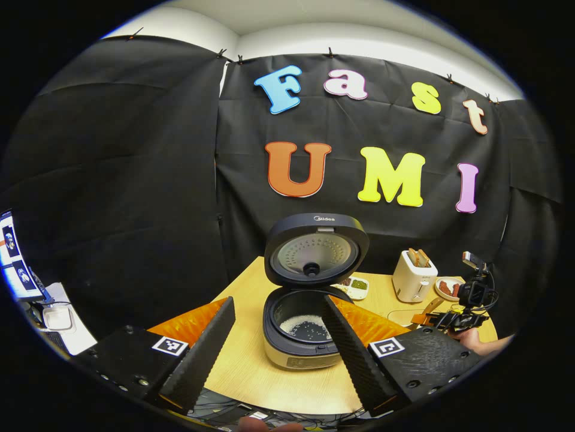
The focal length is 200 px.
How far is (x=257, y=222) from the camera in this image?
95.3 centimetres

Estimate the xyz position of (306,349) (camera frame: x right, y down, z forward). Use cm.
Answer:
(3.6, 27.5, 26.7)

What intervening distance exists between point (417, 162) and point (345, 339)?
3.145 feet

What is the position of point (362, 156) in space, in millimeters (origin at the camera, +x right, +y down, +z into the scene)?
(343, -313, 796)

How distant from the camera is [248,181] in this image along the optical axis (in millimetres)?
913

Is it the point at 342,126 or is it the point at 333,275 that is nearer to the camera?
the point at 333,275

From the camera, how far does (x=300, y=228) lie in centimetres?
33.0

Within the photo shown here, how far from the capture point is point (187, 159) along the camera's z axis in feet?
2.506

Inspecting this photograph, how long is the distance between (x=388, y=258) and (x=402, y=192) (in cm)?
37.5

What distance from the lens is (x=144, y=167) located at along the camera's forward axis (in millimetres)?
590

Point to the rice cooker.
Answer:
(302, 336)

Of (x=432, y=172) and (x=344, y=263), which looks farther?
(x=432, y=172)

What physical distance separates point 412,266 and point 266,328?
1.828 ft

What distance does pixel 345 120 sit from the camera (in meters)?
0.770

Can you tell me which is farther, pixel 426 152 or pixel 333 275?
pixel 426 152

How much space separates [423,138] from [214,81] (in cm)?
113.1

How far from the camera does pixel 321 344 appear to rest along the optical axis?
278 millimetres

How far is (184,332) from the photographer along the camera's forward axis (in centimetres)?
7.8
